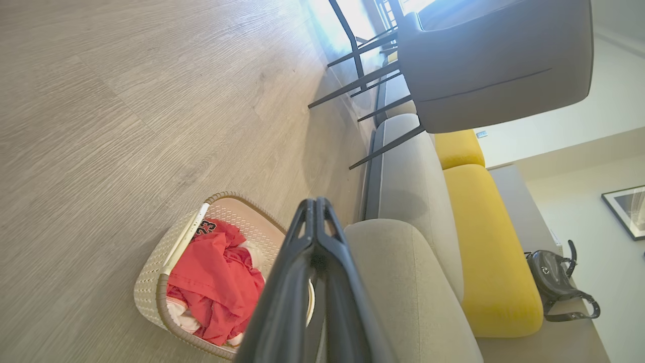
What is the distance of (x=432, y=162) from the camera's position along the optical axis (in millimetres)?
1470

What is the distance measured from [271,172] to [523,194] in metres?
2.18

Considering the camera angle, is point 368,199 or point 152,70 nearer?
point 152,70

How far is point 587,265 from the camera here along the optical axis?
1.55 meters

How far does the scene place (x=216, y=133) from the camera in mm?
636

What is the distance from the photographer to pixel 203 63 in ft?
2.19

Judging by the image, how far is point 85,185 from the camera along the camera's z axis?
37.8 cm

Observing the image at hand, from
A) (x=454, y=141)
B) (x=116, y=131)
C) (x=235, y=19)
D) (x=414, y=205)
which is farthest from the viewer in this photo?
(x=454, y=141)

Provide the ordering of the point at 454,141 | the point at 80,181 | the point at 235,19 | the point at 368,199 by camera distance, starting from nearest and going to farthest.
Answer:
the point at 80,181, the point at 235,19, the point at 368,199, the point at 454,141

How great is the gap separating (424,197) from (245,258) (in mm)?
858

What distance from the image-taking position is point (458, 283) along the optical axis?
1052 mm

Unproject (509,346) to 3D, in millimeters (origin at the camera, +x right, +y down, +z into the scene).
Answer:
(1145, 1062, 1409)

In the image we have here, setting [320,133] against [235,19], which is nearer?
[235,19]

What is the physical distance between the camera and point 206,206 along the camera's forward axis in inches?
15.19

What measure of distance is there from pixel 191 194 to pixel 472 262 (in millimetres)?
1638

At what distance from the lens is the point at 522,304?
132.1 cm

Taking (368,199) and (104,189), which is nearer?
(104,189)

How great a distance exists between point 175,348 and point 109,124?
41.9 cm

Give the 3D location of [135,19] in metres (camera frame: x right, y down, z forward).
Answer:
(-0.420, -0.345, 0.537)

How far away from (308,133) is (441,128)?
0.58 metres

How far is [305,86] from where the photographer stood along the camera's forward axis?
3.714 ft

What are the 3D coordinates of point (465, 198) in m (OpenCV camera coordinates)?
(1.082, 0.205, 1.818)

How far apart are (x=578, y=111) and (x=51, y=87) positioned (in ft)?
10.95
